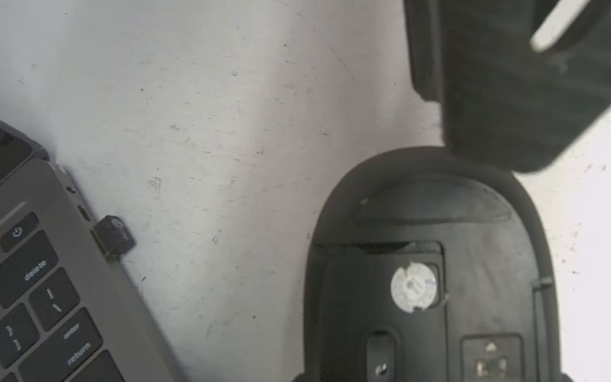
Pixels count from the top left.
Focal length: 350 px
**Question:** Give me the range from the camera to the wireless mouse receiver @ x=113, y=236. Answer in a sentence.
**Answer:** The depth is 168 mm.

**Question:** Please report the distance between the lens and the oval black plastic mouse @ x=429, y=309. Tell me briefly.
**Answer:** Close to 83 mm.

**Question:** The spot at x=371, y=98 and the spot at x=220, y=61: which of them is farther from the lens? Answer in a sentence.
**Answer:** The spot at x=220, y=61 is deeper.

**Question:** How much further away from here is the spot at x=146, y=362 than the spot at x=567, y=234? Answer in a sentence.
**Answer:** It's 42 mm deeper.

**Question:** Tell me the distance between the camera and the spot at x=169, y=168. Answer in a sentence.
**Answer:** The depth is 171 mm.

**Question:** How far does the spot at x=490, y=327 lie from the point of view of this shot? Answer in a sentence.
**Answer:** Its depth is about 79 mm.

